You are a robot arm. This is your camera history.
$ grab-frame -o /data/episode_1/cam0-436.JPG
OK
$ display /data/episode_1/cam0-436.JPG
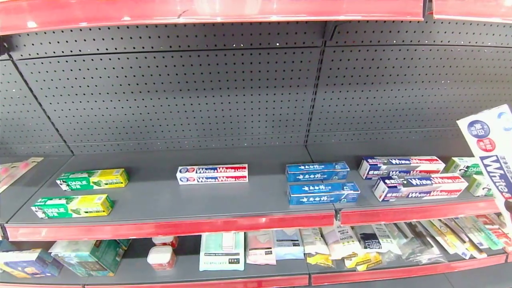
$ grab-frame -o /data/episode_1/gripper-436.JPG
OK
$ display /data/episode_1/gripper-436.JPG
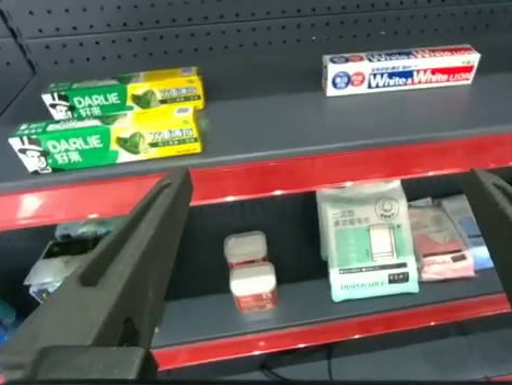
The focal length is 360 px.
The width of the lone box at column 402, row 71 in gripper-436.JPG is 5.4cm.
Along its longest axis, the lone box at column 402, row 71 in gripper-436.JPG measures 21.0cm.
